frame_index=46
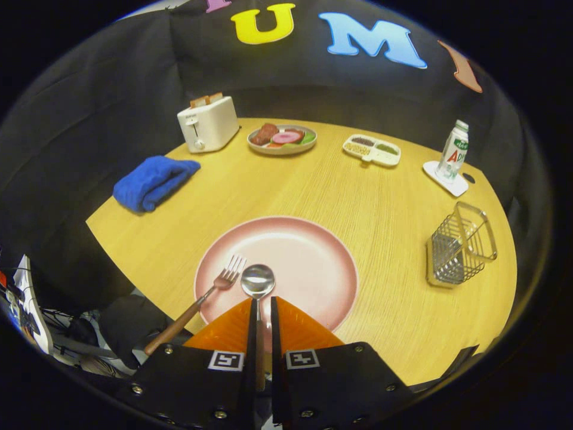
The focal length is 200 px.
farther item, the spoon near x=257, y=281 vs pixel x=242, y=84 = pixel x=242, y=84
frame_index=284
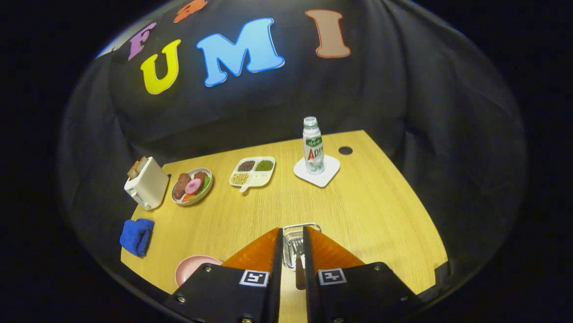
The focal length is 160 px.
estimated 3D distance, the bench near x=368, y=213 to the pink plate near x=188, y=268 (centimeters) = 51
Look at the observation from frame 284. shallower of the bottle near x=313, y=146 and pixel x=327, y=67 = bottle near x=313, y=146
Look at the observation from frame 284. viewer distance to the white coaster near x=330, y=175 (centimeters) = 50
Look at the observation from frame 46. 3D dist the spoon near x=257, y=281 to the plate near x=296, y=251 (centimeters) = 7
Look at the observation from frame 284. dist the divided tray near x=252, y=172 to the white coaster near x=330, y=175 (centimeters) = 28
